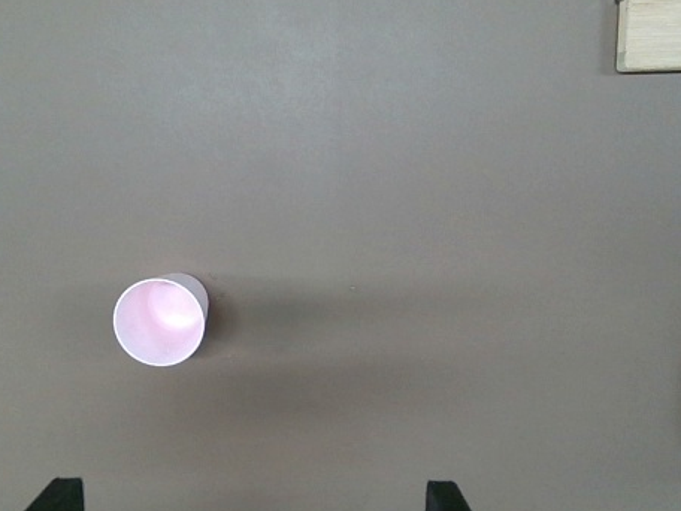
- Range to the cup at (160, 321), in cm? Reply in plain English.
- From the lens, the cup at (160, 321) is about 54.2 centimetres away.
- depth of the spot at pixel (481, 168)
Measure in cm. Reply in plain English.
- The spot at pixel (481, 168) has a depth from the camera of 55.4 centimetres.
- The spot at pixel (587, 419): less than 90 centimetres from camera?
- Yes
- How far away does the spot at pixel (557, 342) sit from the point where this was shot, in cm? Reply in plain English.
- The spot at pixel (557, 342) lies at roughly 58.6 centimetres from the camera.
- Give the depth of the spot at pixel (453, 451) relative to the camera. Measure in cm. Reply in plain English.
- The scene depth at the spot at pixel (453, 451) is 59.6 centimetres.
- Tell me the distance from the viewpoint to the spot at pixel (669, 299). Measure in cm. Reply in plain English.
- The distance between the camera and the spot at pixel (669, 299) comes out to 58.6 centimetres.
